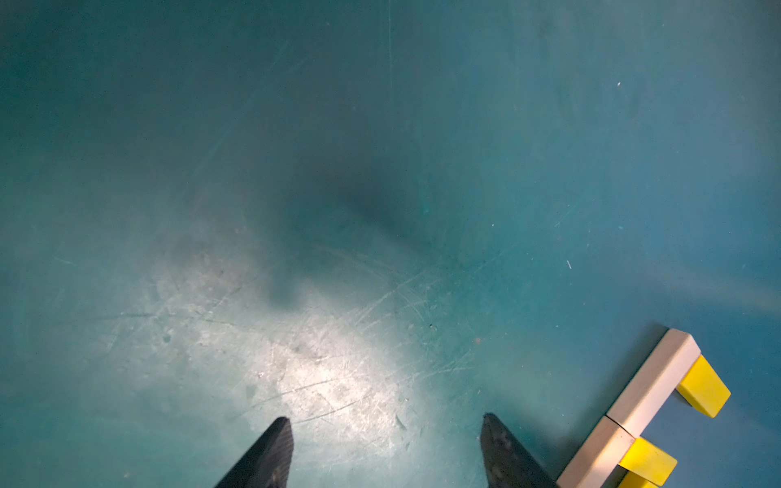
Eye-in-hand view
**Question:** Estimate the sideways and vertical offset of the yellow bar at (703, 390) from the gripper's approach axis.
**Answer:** 280 mm right / 126 mm down.

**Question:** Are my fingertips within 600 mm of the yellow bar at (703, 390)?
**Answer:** Yep.

